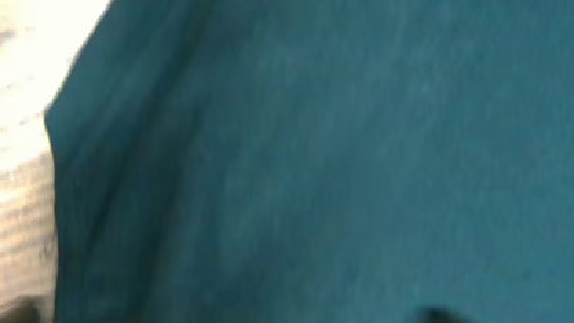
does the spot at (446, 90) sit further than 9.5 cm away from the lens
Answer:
yes
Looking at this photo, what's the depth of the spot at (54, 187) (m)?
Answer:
roughly 0.181 m
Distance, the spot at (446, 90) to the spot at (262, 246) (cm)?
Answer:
roughly 10.9 cm
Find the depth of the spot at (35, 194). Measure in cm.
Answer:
roughly 18.0 cm
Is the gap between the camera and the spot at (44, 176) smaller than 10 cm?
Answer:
no
